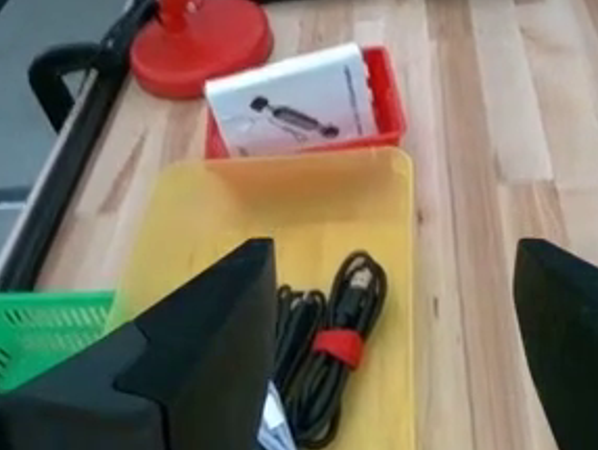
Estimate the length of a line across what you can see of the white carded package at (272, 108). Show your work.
Actual size ≈ 11.7 cm
Endpoints: (215, 121), (368, 87)
Size in the image = √((368 − 215)² + (121 − 87)²) = 157 px
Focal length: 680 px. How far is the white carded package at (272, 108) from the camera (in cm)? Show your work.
Depth = focal length × actual size / size in the image = 680 × 11.7 / 157 = 50.7 cm
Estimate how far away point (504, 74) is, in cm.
61.5
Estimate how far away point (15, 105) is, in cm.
224.1
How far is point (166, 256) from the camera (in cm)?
48.7
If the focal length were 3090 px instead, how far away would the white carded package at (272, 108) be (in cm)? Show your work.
Depth = focal length × actual size / size in the image = 3090 × 11.7 / 157 = 230.3 cm
